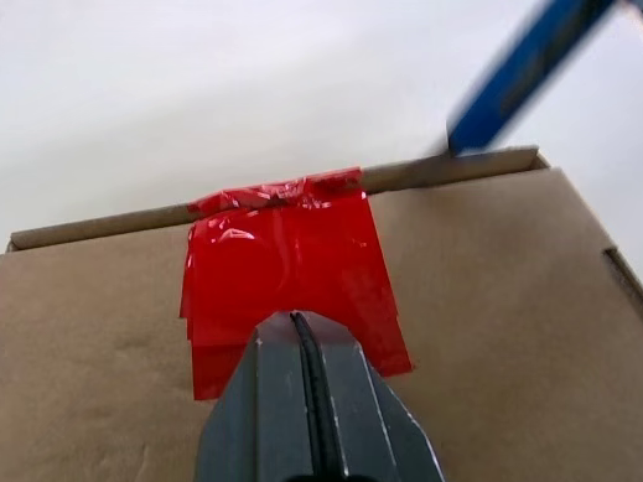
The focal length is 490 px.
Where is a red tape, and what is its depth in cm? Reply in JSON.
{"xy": [288, 278], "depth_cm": 10.9}
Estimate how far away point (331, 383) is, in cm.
6.7
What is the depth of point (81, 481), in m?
0.100
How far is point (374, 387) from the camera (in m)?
0.068
